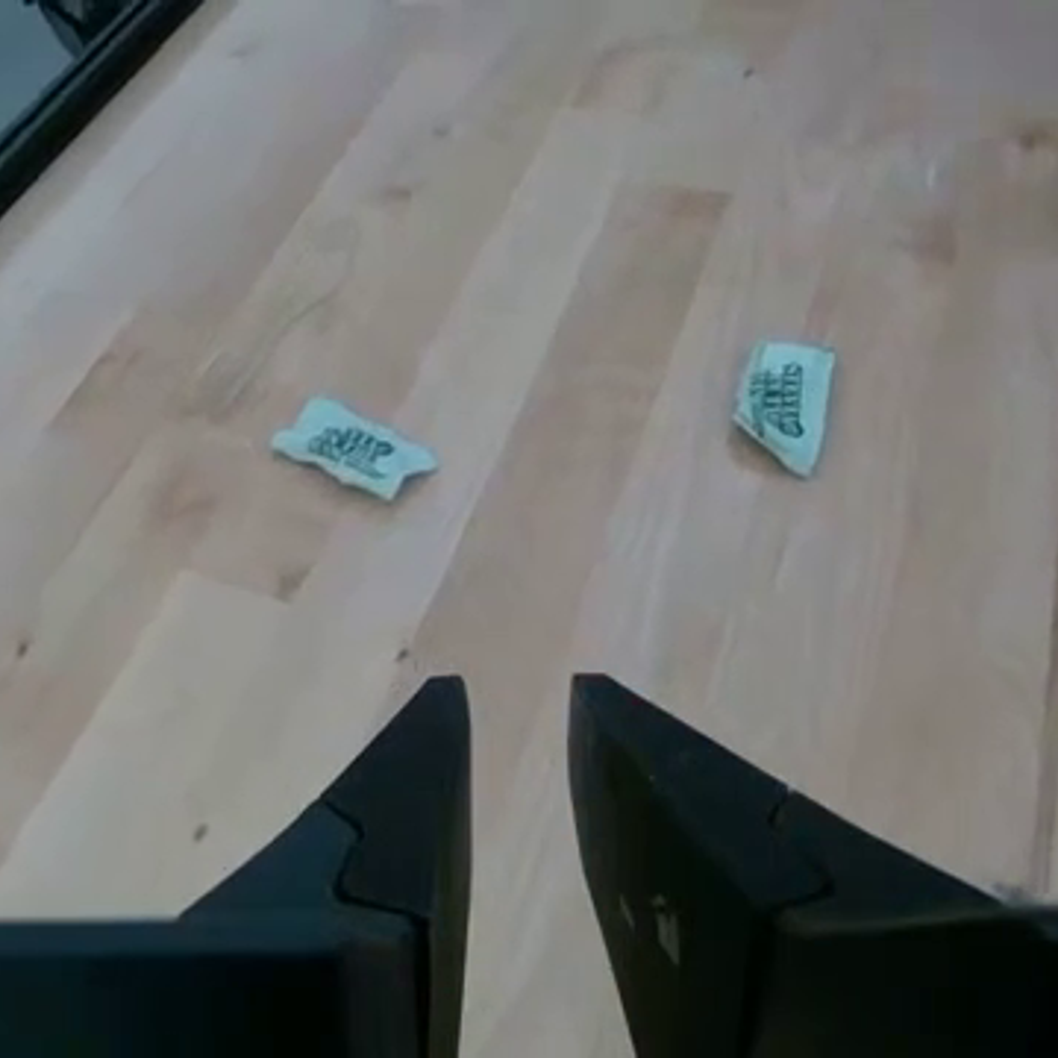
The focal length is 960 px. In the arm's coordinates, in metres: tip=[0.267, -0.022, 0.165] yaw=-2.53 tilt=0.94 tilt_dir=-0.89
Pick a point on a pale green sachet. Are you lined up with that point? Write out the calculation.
Pale green sachet: at (783, 395)
Where the gripper would land if lowered straight down: (518, 973)
Error right in the image ≈ 0.106 m
Error up in the image ≈ 0.192 m
Image right, in the arm's axes = (cos(yaw), sin(yaw)) = (cos(-2.53), sin(-2.53)) = (-0.819, -0.574)
Image up, in the arm's axes = (-sin(yaw), cos(yaw)) = (0.574, -0.819)
Move = error right × image right + error up × image up = 0.106 × (-0.819, -0.574) + 0.192 × (0.574, -0.819) = (0.023, -0.218) m
Target = tip + move = (0.267, -0.022) + (0.023, -0.218) = (0.290, -0.240) m
Length of the move = √(0.023² + (-0.218)²) = 0.219 m
Lined up (within 0.02 m)? 0.219 ≥ 0.02, so no
